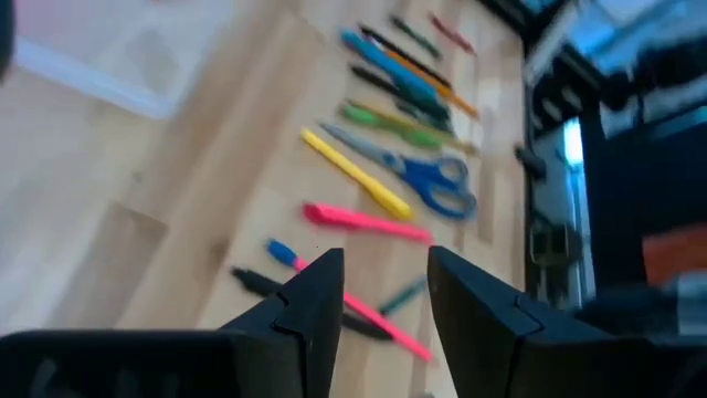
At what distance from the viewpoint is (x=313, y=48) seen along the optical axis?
0.38 meters

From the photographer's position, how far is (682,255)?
1.55m

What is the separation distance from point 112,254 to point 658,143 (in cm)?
257.2

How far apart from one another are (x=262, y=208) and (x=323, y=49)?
0.20 m

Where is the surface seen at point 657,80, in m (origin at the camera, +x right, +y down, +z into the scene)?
(0.547, -0.222, 0.641)

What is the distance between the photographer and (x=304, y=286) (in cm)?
7.7

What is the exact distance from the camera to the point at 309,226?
30.3cm

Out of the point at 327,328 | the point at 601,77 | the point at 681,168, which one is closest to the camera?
the point at 327,328

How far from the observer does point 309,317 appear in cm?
6.4

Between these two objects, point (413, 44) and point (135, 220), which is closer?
point (135, 220)

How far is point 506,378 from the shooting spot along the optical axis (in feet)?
0.20

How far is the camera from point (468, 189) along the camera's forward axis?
16.63 inches

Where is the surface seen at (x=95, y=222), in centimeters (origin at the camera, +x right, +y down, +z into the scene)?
(-16.7, 1.3, 22.8)

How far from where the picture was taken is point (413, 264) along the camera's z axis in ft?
1.13

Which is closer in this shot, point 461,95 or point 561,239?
point 561,239

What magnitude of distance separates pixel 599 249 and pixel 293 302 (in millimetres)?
2284

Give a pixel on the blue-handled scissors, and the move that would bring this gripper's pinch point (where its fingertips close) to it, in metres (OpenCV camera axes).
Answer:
(435, 181), offset (0.076, -0.041, 0.278)

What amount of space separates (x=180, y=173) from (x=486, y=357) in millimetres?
255
